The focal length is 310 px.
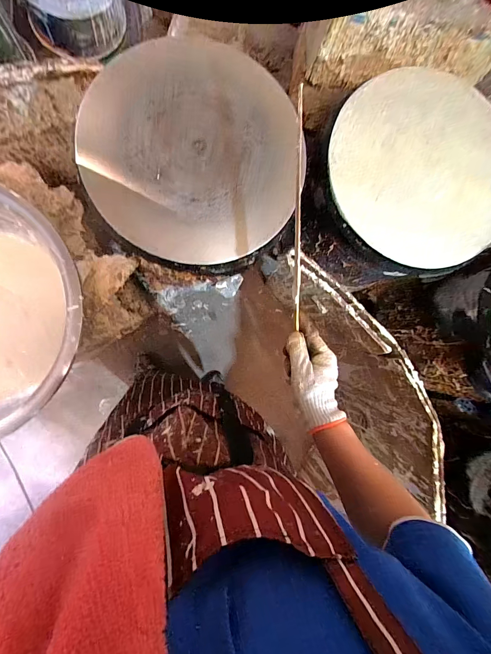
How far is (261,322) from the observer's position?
1402 mm

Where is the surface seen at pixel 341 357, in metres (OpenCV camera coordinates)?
(0.334, 0.106, 1.091)

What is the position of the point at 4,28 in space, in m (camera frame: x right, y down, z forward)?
(-0.656, -0.812, 0.850)

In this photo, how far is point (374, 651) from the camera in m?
0.177

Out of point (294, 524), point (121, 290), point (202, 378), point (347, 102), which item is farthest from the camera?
point (202, 378)

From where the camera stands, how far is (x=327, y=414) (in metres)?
0.416

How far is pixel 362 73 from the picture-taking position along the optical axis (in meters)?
0.757

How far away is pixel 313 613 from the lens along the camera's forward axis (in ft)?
0.629

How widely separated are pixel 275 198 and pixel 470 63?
0.659 metres

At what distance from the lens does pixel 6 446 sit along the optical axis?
1.287m

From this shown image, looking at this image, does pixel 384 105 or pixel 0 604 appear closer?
pixel 0 604

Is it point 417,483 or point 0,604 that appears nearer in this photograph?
point 0,604

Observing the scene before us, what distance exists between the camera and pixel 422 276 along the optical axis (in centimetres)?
63.9

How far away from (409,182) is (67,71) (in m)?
0.756

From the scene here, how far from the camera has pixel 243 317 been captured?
1.413 m

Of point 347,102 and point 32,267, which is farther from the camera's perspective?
point 32,267

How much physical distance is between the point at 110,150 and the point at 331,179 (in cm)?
38.6

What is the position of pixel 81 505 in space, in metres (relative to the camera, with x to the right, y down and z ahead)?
(-0.122, 0.133, 0.233)

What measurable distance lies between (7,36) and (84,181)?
30.05 inches

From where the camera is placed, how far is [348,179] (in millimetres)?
581

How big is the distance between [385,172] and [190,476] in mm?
615

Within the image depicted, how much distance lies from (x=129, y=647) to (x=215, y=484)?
11.2 centimetres

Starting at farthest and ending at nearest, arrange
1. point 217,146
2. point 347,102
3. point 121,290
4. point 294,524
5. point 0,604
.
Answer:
1. point 121,290
2. point 347,102
3. point 217,146
4. point 294,524
5. point 0,604
